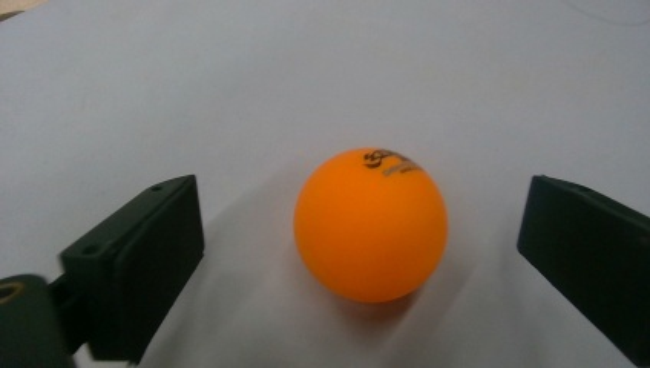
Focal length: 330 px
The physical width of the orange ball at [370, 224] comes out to 3.8 cm.
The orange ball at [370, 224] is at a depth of 7.4 cm.
